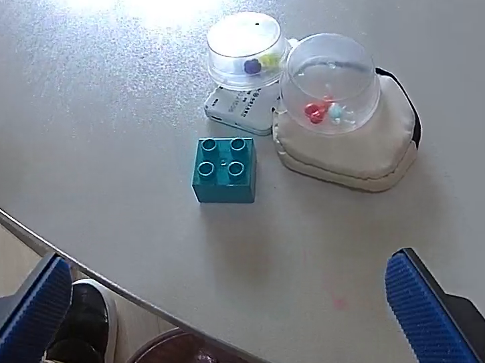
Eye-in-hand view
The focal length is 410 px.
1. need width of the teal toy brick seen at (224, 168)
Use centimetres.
3.3 centimetres
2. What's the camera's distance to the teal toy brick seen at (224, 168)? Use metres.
0.220 metres
